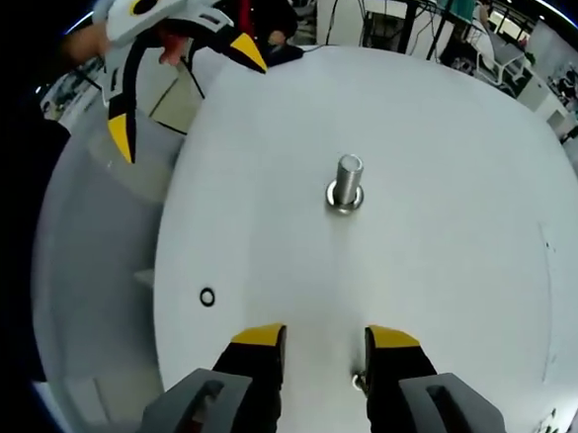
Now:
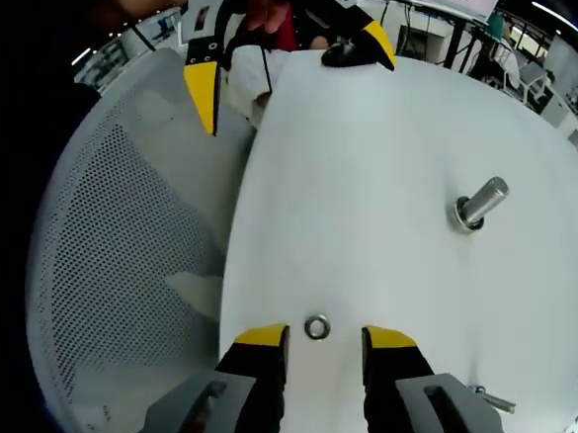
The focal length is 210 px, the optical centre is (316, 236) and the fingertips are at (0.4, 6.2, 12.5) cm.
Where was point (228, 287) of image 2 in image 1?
[160, 285]
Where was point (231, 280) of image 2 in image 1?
[164, 279]
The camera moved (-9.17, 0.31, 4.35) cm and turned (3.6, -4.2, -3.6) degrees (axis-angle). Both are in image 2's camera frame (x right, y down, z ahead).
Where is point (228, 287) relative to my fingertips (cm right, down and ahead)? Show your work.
In image 1: (160, 285)
Lens distortion: too large to triangulate
Depth ≈ 15.3 cm
Right of the camera ≈ -6.9 cm
Down from the camera ≈ 4.0 cm
From the fingertips = (right, down, depth) − fingertips = (-6.9, 4.0, 15.3) − (0.4, 6.2, 12.5) = (-7.3, -2.2, 2.8) cm
Between the fingers? no
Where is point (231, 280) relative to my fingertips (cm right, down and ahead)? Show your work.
In image 1: (164, 279)
Lens distortion: too large to triangulate
Depth ≈ 15.5 cm
Right of the camera ≈ -6.7 cm
Down from the camera ≈ 3.4 cm
From the fingertips = (right, down, depth) − fingertips = (-6.7, 3.4, 15.5) − (0.4, 6.2, 12.5) = (-7.1, -2.8, 3.0) cm
Between the fingers? no
